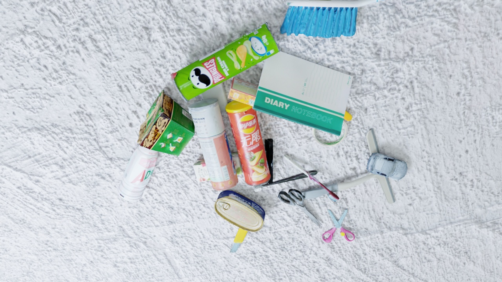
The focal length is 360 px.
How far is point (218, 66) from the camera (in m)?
0.748
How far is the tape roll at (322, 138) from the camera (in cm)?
90.3
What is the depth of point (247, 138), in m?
0.854
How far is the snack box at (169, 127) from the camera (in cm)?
86.8
